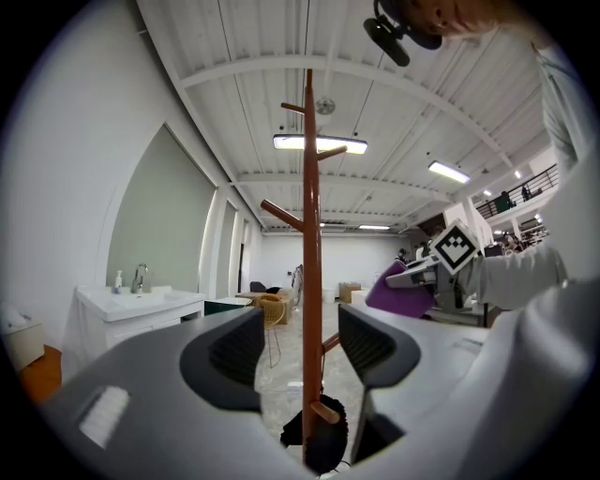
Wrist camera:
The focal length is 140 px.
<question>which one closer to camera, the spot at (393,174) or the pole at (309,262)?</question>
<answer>The pole at (309,262).</answer>
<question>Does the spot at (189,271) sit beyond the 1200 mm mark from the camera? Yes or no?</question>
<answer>Yes.</answer>
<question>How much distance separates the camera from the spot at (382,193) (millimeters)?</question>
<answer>2996 mm.</answer>
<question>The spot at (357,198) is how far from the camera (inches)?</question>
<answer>128.9 in.</answer>
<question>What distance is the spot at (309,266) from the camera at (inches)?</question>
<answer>9.0 in.</answer>
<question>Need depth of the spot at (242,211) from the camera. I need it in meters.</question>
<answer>3.257 m.</answer>
